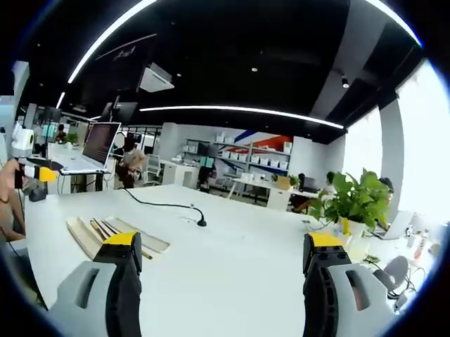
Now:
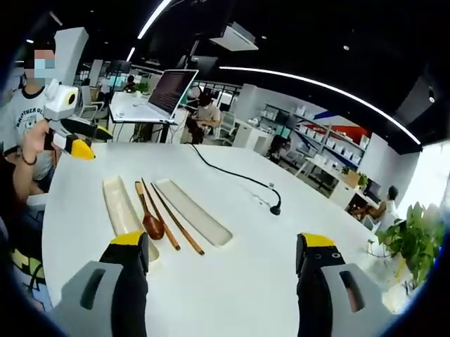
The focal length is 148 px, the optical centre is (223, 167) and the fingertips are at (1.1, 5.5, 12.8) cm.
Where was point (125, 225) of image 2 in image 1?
[92, 248]
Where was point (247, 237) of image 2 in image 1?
[181, 244]
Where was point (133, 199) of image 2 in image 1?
[93, 232]
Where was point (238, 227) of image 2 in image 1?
[173, 239]
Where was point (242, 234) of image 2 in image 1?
[178, 244]
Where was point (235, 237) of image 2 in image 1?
[171, 245]
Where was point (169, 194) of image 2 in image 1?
[117, 226]
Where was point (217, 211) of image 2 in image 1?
[154, 232]
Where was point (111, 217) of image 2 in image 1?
[80, 245]
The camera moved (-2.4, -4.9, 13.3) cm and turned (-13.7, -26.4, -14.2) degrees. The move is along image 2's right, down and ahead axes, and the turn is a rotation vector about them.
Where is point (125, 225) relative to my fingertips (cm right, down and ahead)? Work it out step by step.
Same point in image 1: (92, 248)
Lens distortion: too large to triangulate
Estimated depth ≈ 21.5 cm
Right of the camera ≈ -18.2 cm
Down from the camera ≈ 10.6 cm
From the fingertips = (right, down, depth) - fingertips = (-18.2, 10.6, 21.5) - (1.1, 5.5, 12.8) = (-19.3, 5.1, 8.7) cm
Is that point where the fingertips would close? no
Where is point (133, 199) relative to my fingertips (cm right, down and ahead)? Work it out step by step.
Same point in image 1: (93, 232)
Lens distortion: too large to triangulate
Estimated depth ≈ 28.1 cm
Right of the camera ≈ -20.0 cm
Down from the camera ≈ 7.1 cm
From the fingertips = (right, down, depth) - fingertips = (-20.0, 7.1, 28.1) - (1.1, 5.5, 12.8) = (-21.1, 1.6, 15.3) cm
Is that point where the fingertips would close? no
